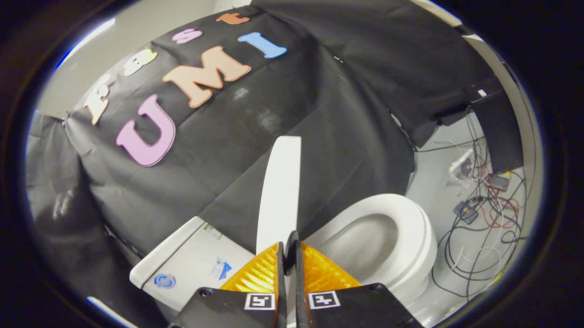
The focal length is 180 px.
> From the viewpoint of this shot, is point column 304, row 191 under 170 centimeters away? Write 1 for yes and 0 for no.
1
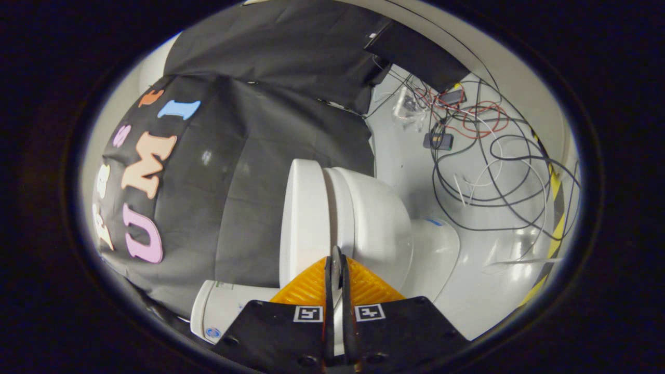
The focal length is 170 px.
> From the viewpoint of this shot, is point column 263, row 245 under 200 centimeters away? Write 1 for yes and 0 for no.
1
